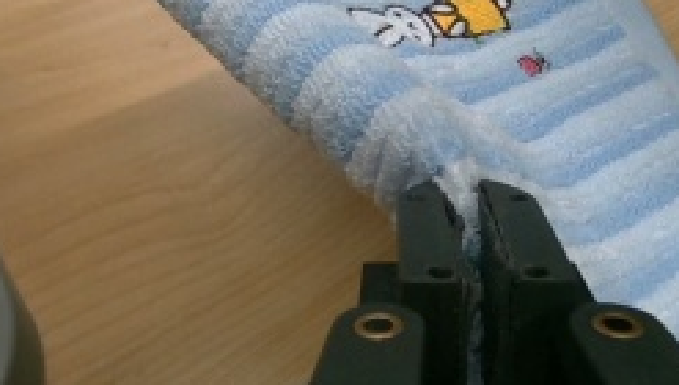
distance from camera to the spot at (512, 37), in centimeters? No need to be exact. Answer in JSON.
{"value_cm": 19}
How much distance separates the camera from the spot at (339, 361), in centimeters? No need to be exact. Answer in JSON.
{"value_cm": 6}
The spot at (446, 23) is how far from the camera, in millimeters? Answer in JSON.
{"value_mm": 192}
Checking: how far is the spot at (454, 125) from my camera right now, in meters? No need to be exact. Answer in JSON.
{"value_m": 0.13}
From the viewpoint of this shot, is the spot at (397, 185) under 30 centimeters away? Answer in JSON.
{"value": true}
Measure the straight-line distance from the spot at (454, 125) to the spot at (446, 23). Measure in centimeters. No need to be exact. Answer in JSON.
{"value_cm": 8}
